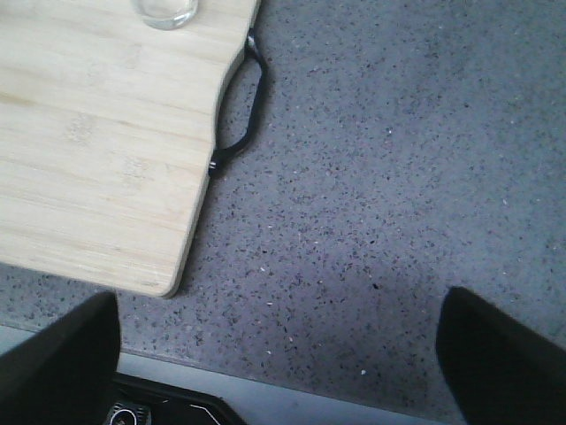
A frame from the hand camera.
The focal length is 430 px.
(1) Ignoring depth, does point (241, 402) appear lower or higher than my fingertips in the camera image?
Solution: In the camera image, point (241, 402) appears lower than the fingertips.
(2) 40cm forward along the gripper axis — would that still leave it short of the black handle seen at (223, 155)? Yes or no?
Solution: no
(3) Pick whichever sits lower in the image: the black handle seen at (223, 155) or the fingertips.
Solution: The fingertips are lower in the image.
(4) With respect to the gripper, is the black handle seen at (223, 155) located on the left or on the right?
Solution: Left, judging by the image.
